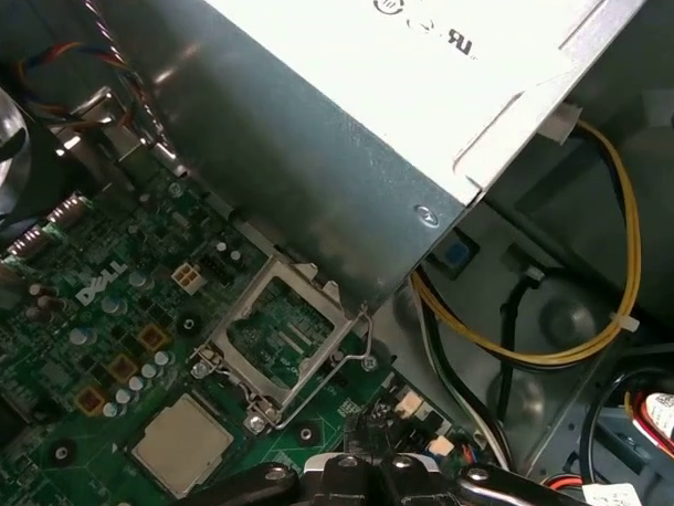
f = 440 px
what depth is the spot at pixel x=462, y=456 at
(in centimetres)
19.5 centimetres
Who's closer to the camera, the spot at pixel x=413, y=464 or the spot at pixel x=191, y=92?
The spot at pixel x=413, y=464
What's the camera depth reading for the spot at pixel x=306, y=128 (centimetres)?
10.4 centimetres
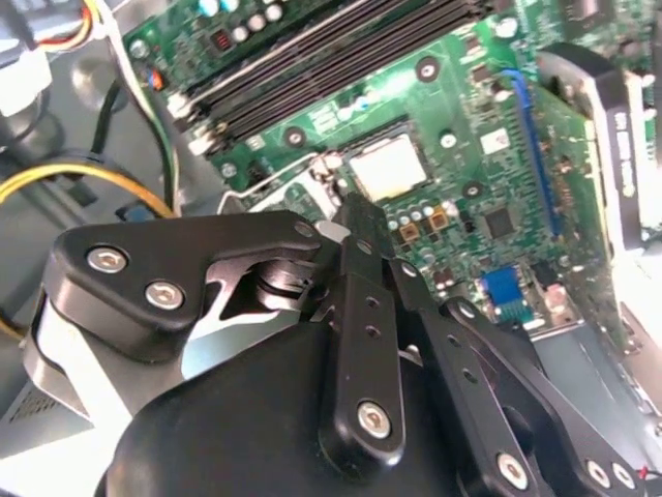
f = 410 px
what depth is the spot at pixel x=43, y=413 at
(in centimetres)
16.4 centimetres
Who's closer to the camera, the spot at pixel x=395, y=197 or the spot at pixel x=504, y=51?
The spot at pixel x=504, y=51
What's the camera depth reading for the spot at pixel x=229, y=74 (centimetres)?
18.8 centimetres
